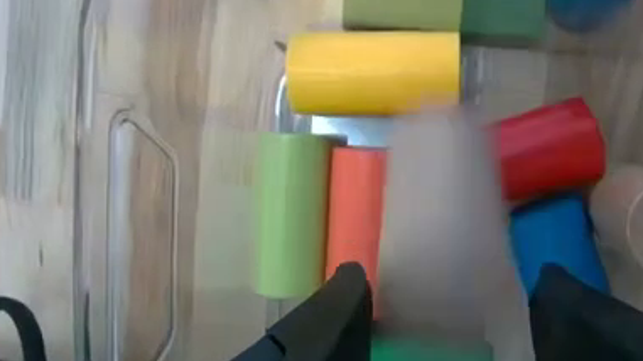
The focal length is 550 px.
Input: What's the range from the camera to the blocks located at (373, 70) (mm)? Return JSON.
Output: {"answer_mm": 188}
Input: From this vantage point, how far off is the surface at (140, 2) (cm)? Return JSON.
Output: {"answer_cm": 23.5}
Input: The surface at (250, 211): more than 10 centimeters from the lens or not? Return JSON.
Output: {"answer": true}
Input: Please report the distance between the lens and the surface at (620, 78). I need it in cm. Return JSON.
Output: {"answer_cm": 19.8}
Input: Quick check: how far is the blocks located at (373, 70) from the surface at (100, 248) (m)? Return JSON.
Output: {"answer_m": 0.146}
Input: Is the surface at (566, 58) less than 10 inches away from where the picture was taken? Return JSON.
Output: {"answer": true}
